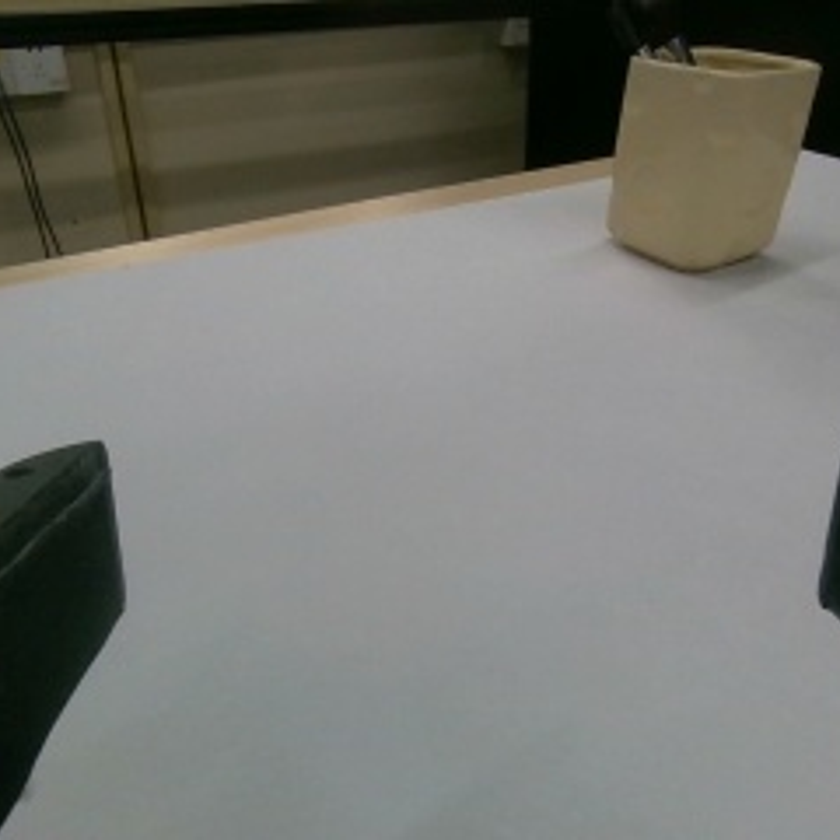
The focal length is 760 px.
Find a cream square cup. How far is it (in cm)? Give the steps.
Position in the image: (712, 127)
Endpoints: (616, 144), (792, 173)
Apparent span = sqrt((792 - 616)^2 + (173 - 144)^2) = 178 px
Physical span: about 9.8 cm
Depth = focal length * physical span / apparent span = 760 * 9.8 / 178 = 41.8 cm
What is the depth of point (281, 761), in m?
0.183
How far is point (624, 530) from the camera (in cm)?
25.4
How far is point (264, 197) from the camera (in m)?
1.642
